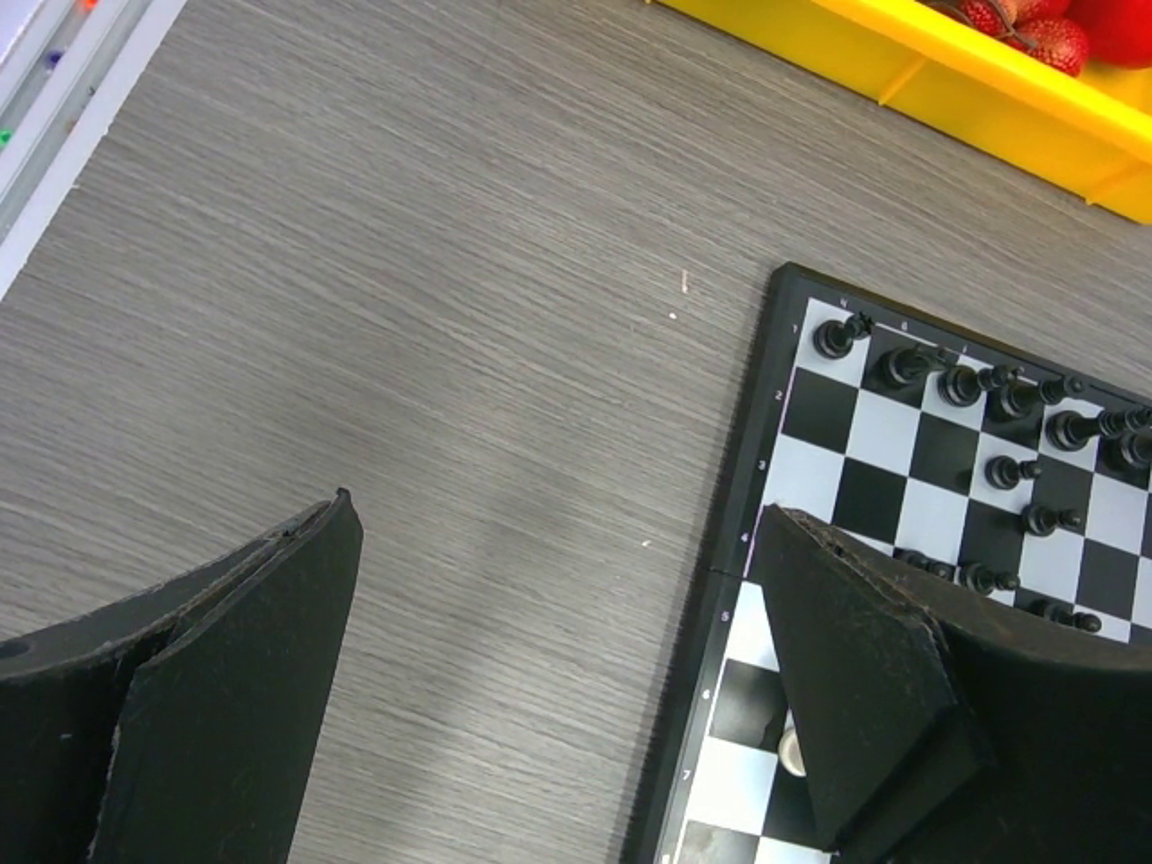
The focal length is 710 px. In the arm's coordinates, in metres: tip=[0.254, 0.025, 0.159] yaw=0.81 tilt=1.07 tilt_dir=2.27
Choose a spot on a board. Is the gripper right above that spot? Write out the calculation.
Board: at (886, 463)
Going straight down, the gripper lands at: (498, 543)
Offset right in the picture ≈ 0.166 m
Offset up in the picture ≈ 0.034 m
Picture right, in the arm's axes = (cos(yaw), sin(yaw)) = (cos(0.81), sin(0.81)) = (0.689, 0.724)
Picture up, in the arm's axes = (-sin(yaw), cos(yaw)) = (-0.724, 0.689)
Move = offset right × picture right + offset up × picture up = 0.166 × (0.689, 0.724) + 0.034 × (-0.724, 0.689) = (0.090, 0.144) m
New position = tip + move = (0.254, 0.025) + (0.090, 0.144) = (0.344, 0.169) m
Distance to move = √(0.090² + 0.144²) = 0.170 m
Lined up (within 0.02 m)? 0.170 ≥ 0.02, so no
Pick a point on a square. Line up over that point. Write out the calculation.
Square: at (870, 495)
Going straight down, the gripper lands at: (498, 543)
Offset right in the picture ≈ 0.158 m
Offset up in the picture ≈ 0.020 m
Picture right, in the arm's axes = (cos(yaw), sin(yaw)) = (cos(0.81), sin(0.81)) = (0.689, 0.724)
Picture up, in the arm's axes = (-sin(yaw), cos(yaw)) = (-0.724, 0.689)
Move = offset right × picture right + offset up × picture up = 0.158 × (0.689, 0.724) + 0.020 × (-0.724, 0.689) = (0.094, 0.128) m
New position = tip + move = (0.254, 0.025) + (0.094, 0.128) = (0.348, 0.153) m
Distance to move = √(0.094² + 0.128²) = 0.159 m
Lined up before moving (within 0.02 m)? 0.159 ≥ 0.02, so no
